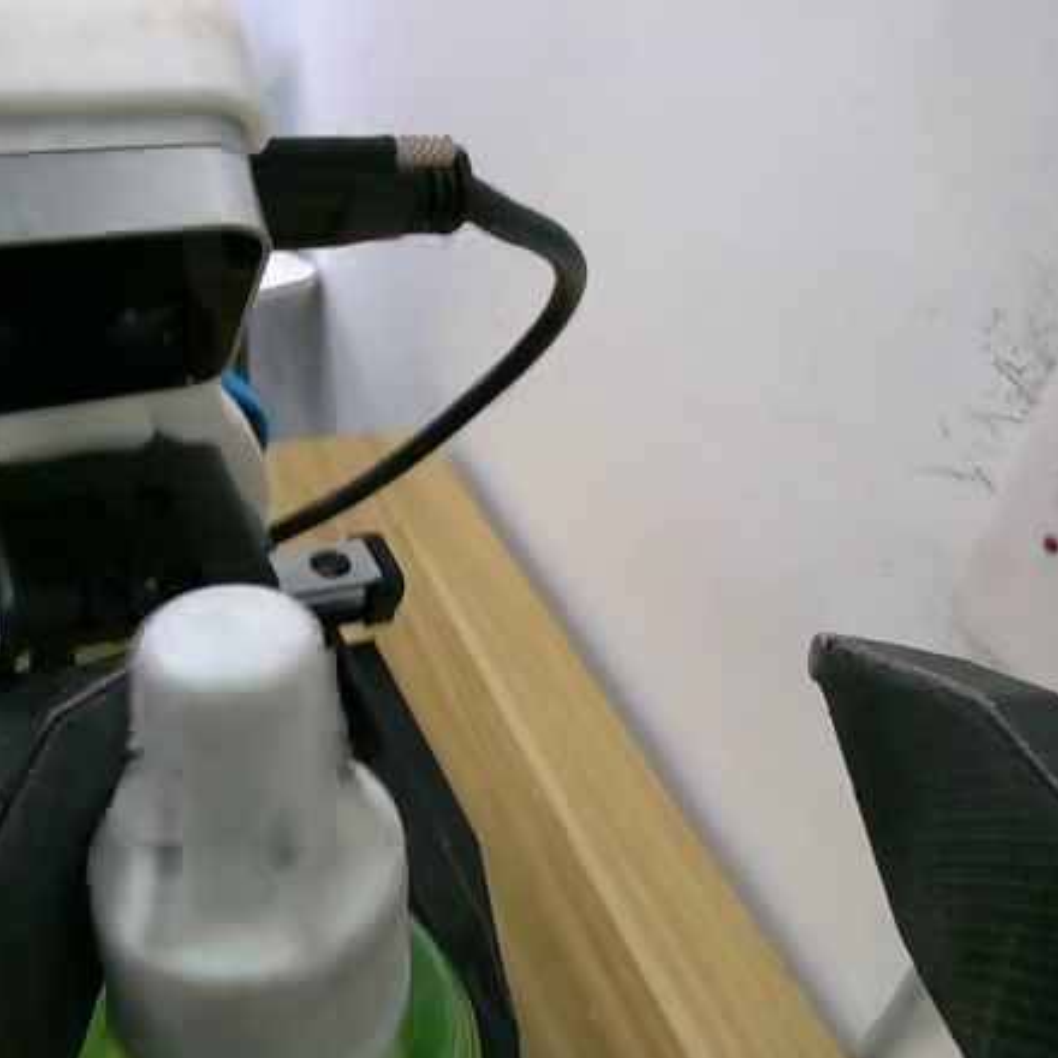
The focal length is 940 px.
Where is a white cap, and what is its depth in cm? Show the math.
Pixel: (236, 847)
Opposite edges: (89, 874), (401, 834)
Size in the image = √((401 − 89)² + (874 − 834)²) = 315 px
Physical size ≈ 2.6 cm
Distance from the camera = focal length × physical size / size in the image = 940 × 2.6 / 315 = 7.8 cm
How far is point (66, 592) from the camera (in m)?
0.12
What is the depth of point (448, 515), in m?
0.56
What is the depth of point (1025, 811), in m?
0.07
